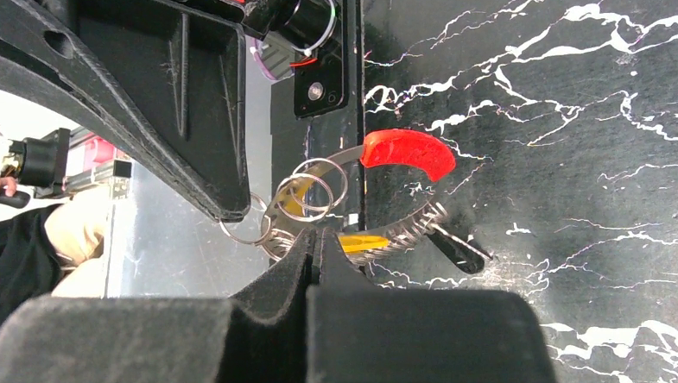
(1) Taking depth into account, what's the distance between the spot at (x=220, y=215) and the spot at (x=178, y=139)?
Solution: 1.2 inches
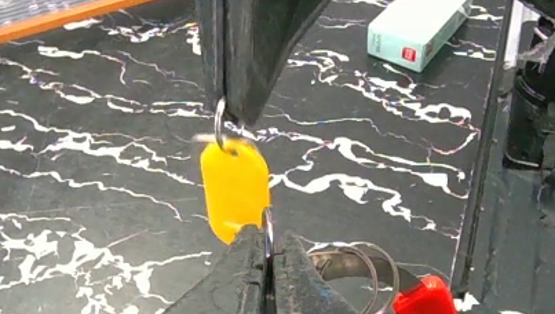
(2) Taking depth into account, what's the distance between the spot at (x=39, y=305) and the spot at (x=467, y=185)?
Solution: 12.1 inches
